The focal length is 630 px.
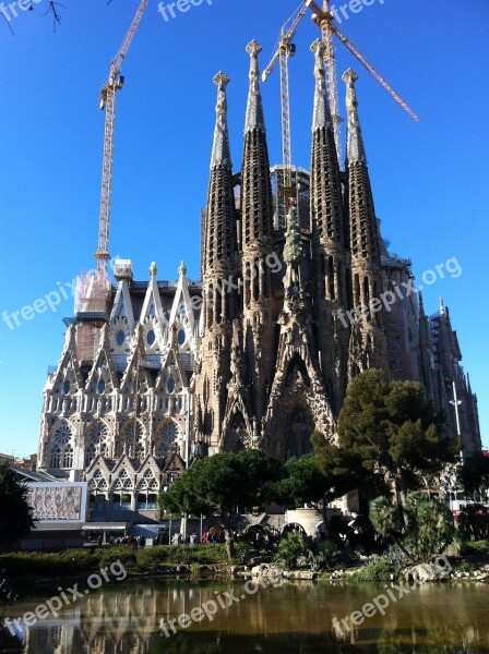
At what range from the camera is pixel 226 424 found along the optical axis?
58656mm

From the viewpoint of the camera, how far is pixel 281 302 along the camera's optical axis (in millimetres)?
66812

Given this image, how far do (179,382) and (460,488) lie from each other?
31.9 metres

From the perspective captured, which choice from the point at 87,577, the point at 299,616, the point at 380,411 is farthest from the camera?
the point at 380,411

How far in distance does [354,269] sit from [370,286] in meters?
2.47

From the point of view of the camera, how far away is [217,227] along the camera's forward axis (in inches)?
2665

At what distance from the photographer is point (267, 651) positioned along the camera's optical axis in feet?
49.6

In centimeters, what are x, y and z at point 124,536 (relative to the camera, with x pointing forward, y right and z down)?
(4275, -811, 1425)

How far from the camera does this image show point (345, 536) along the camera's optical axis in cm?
3584

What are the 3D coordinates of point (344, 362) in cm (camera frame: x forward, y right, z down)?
(6125, 971, 345)

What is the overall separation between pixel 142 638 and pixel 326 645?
5.07 meters

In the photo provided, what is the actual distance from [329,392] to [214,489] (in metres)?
27.0

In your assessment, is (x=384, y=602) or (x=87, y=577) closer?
(x=384, y=602)

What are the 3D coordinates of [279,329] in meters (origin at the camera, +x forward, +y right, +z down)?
(64.25, 3.62, 0.28)

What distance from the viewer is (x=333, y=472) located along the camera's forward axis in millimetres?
35750

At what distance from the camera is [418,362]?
76688 millimetres

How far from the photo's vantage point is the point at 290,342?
60.7 m

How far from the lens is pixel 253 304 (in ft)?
207

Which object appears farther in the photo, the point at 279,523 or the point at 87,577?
the point at 279,523

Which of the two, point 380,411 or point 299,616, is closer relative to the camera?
point 299,616

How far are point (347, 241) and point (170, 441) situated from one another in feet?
92.9

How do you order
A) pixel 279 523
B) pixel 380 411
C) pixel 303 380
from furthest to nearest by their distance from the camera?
1. pixel 303 380
2. pixel 279 523
3. pixel 380 411

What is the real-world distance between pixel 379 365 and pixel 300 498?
26975 mm
